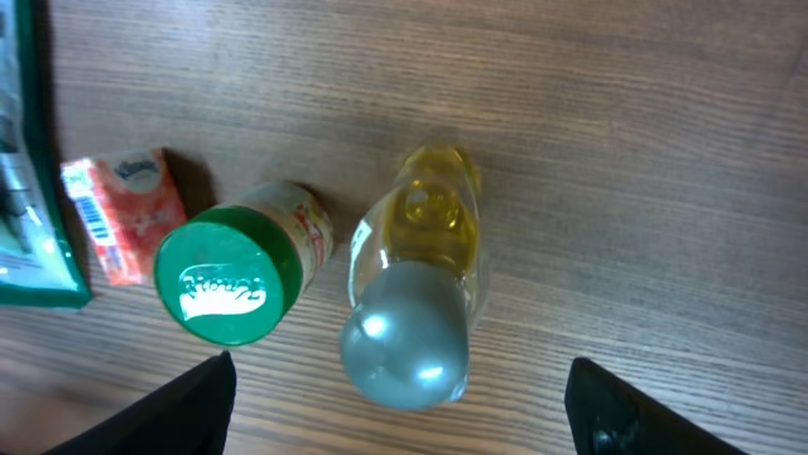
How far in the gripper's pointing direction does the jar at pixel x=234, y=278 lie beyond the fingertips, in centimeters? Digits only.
8.8
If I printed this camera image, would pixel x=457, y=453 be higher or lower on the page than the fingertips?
lower
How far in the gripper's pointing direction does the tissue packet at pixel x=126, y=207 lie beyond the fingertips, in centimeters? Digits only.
13.9
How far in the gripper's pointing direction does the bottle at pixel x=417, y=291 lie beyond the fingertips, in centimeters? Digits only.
1.1
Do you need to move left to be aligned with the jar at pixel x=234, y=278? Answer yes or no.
yes
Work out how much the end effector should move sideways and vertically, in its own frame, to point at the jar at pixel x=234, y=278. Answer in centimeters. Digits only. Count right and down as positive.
(-7.7, 2.8)
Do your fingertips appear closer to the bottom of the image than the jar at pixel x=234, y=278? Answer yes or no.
yes
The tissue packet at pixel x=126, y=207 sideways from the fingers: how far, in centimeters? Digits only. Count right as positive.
-15.4
